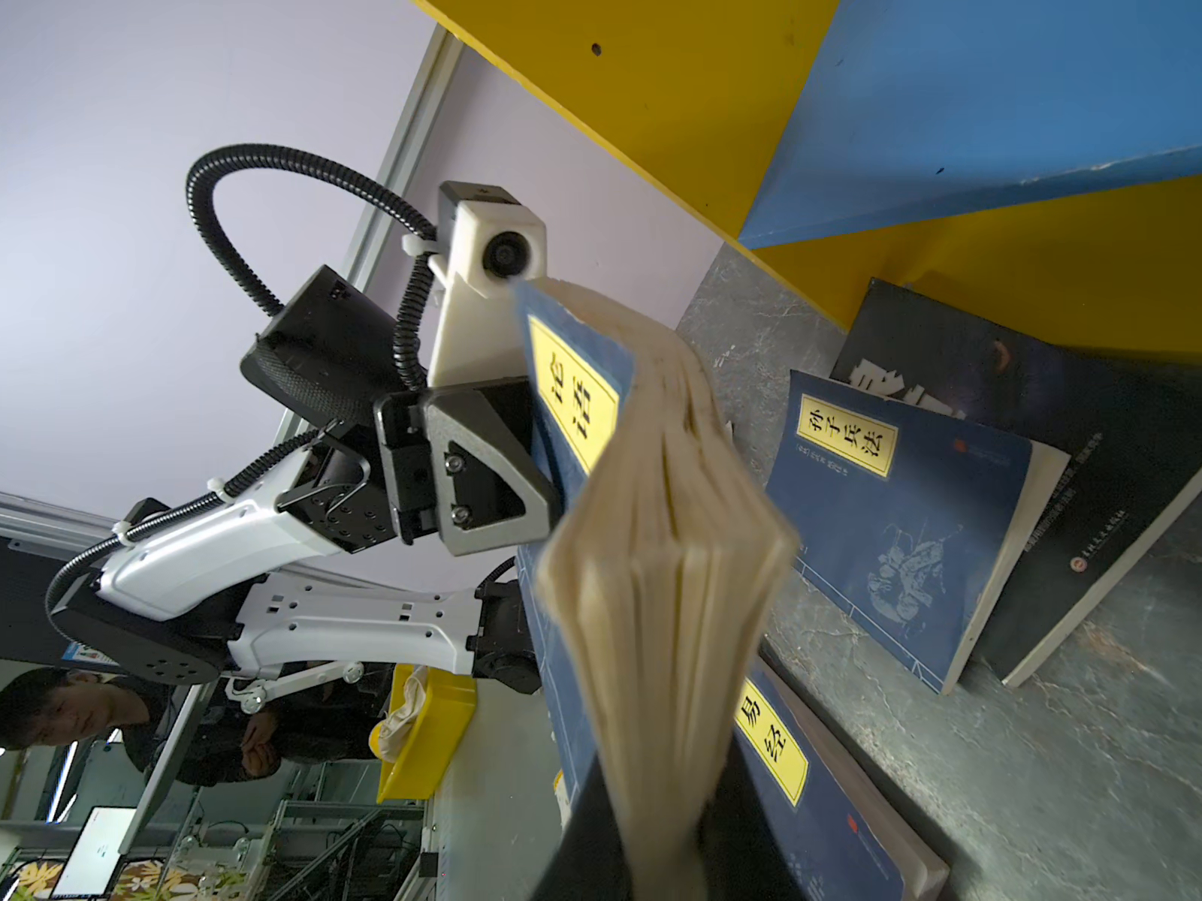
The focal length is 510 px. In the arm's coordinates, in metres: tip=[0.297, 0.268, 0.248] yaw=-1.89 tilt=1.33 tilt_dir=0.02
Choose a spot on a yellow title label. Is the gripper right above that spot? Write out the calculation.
Yellow title label: at (853, 436)
Going straight down, the gripper lands at: (1126, 802)
Error right in the picture ≈ -0.048 m
Error up in the picture ≈ 0.195 m
Picture right, in the arm's axes = (cos(yaw), sin(yaw)) = (cos(-1.89), sin(-1.89)) = (-0.314, -0.949)
Picture up, in the arm's axes = (-sin(yaw), cos(yaw)) = (0.949, -0.314)
Move = error right × picture right + error up × picture up = -0.048 × (-0.314, -0.949) + 0.195 × (0.949, -0.314) = (0.200, -0.016) m
New position = tip + move = (0.297, 0.268) + (0.200, -0.016) = (0.497, 0.252) m
Distance to move = √(0.200² + (-0.016)²) = 0.201 m
Lined up (within 0.02 m)? 0.201 ≥ 0.02, so no
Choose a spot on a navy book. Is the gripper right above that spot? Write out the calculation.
Navy book: at (913, 495)
Going straight down, the gripper lands at: (1126, 802)
Error right in the picture ≈ -0.025 m
Error up in the picture ≈ 0.140 m
Picture right, in the arm's axes = (cos(yaw), sin(yaw)) = (cos(-1.89), sin(-1.89)) = (-0.314, -0.949)
Picture up, in the arm's axes = (-sin(yaw), cos(yaw)) = (0.949, -0.314)
Move = error right × picture right + error up × picture up = -0.025 × (-0.314, -0.949) + 0.140 × (0.949, -0.314) = (0.141, -0.020) m
New position = tip + move = (0.297, 0.268) + (0.141, -0.020) = (0.438, 0.248) m
Distance to move = √(0.141² + (-0.020)²) = 0.142 m
Lined up (within 0.02 m)? 0.142 ≥ 0.02, so no
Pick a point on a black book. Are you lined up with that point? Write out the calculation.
Black book: at (1149, 442)
Going straight down, the gripper lands at: (1126, 802)
Error right in the picture ≈ 0.075 m
Error up in the picture ≈ 0.120 m
Picture right, in the arm's axes = (cos(yaw), sin(yaw)) = (cos(-1.89), sin(-1.89)) = (-0.314, -0.949)
Picture up, in the arm's axes = (-sin(yaw), cos(yaw)) = (0.949, -0.314)
Move = error right × picture right + error up × picture up = 0.075 × (-0.314, -0.949) + 0.120 × (0.949, -0.314) = (0.090, -0.109) m
New position = tip + move = (0.297, 0.268) + (0.090, -0.109) = (0.387, 0.159) m
Distance to move = √(0.090² + (-0.109)²) = 0.141 m
Lined up (within 0.02 m)? 0.141 ≥ 0.02, so no
